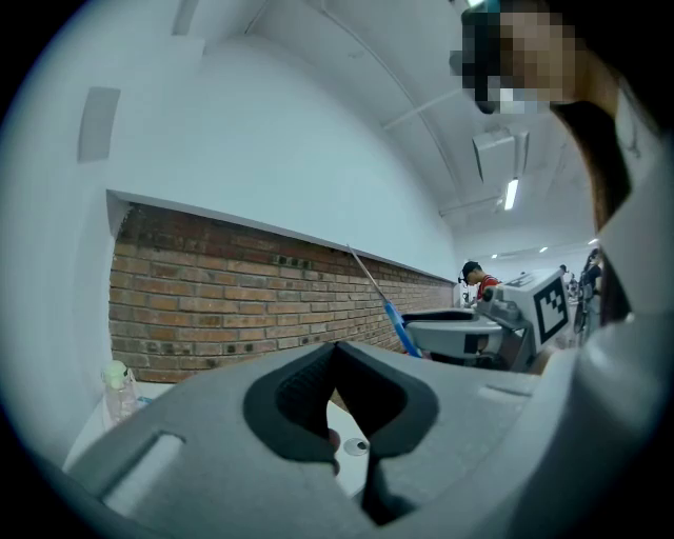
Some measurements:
- the point at (215, 211) distance from viewpoint (centimeters): 46.1
- distance from camera to the point at (372, 152) (centimeters): 126.4
- the point at (238, 134) observed depth (centimeters): 50.0
- farther from camera (the point at (258, 199) vs the point at (252, 297)): point at (252, 297)
- lens-to-point at (229, 346) distance (centimeters): 55.5
- the point at (202, 261) distance from viewpoint (centimeters): 52.7
